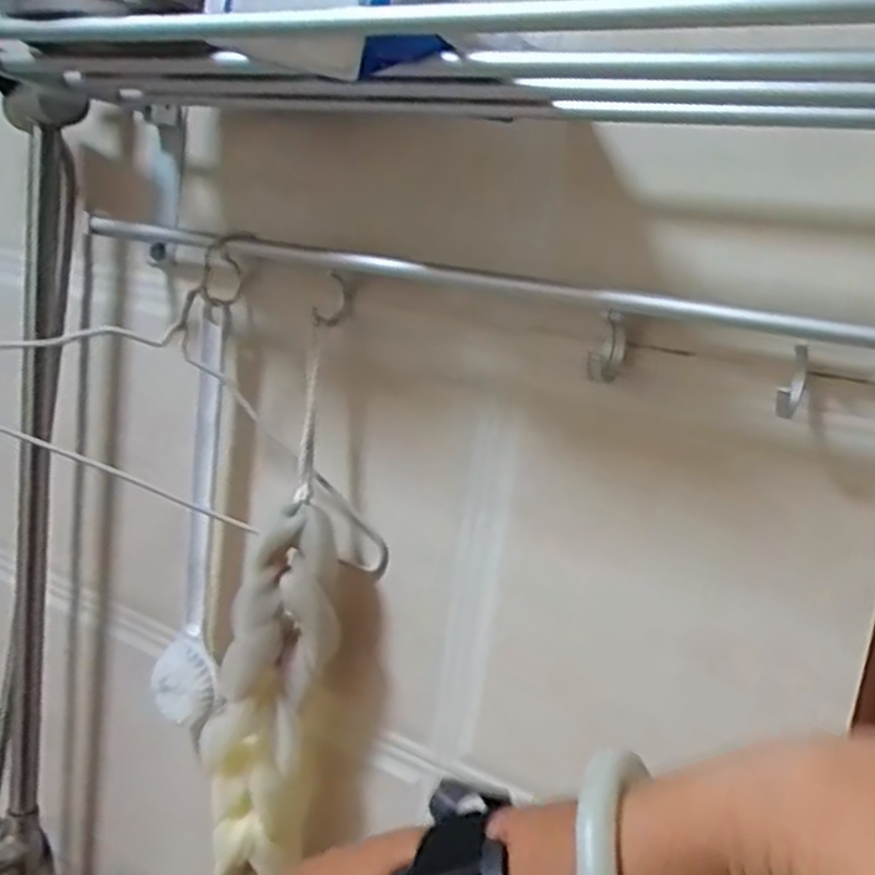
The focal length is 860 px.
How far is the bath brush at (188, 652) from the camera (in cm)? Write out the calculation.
Edge pixels: (204, 304), (188, 730)
True size across the view ≈ 33.0 cm
Apparent size = √((204 - 188)² + (730 - 304)²) = 426 px
Depth = focal length × true size / apparent size = 860 × 33.0 / 426 = 66.6 cm
